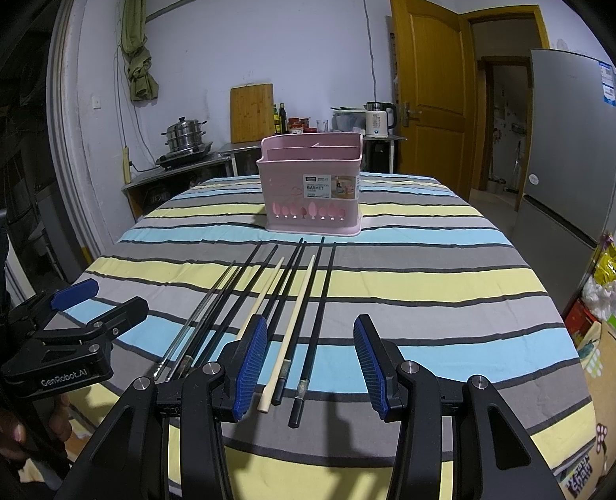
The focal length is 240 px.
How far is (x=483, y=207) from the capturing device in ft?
7.24

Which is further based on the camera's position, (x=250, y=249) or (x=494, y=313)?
(x=250, y=249)

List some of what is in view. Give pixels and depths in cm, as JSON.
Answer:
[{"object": "pink utensil basket", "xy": [312, 193], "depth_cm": 33.1}]

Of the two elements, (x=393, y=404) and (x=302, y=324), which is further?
(x=302, y=324)

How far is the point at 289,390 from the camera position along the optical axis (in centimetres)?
15.8

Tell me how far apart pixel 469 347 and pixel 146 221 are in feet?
2.00

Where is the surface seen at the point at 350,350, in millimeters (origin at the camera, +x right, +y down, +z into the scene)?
(35, 82, 186)

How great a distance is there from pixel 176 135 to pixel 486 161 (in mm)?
3521

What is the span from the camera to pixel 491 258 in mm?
259

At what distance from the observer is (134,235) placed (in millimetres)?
412

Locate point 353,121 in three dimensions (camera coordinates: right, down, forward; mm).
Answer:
(317, -901, 1515)

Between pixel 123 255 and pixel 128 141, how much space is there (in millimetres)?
1437

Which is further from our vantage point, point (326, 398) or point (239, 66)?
point (239, 66)

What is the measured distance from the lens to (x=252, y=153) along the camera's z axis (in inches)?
61.68

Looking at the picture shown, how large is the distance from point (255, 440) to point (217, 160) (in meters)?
1.38

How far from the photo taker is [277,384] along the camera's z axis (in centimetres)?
16.2

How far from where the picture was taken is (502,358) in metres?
0.15

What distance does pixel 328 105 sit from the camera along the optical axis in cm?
161.8
